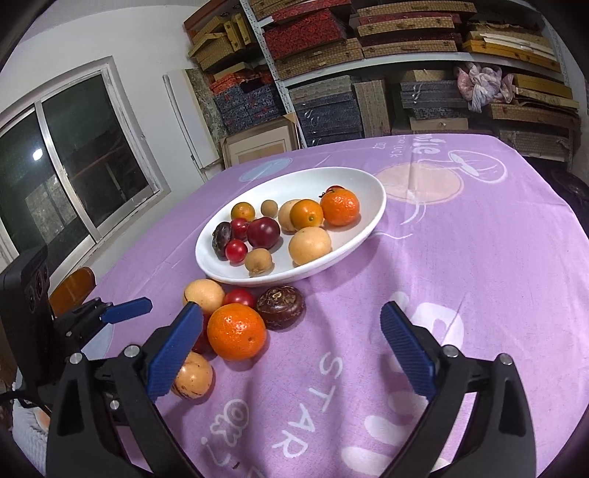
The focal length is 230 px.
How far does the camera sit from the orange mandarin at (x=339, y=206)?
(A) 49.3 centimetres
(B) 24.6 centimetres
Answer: B
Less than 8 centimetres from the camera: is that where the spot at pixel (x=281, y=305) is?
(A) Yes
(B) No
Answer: B
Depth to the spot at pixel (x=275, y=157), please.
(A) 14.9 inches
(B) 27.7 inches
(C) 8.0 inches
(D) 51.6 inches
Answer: B
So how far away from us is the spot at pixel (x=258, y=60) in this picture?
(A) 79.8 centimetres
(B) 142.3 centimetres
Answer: B
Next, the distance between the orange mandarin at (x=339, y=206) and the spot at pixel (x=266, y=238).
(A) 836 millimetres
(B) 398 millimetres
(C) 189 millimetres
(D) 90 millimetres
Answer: D
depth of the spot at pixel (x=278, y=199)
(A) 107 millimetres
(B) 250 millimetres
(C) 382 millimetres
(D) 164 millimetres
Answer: C
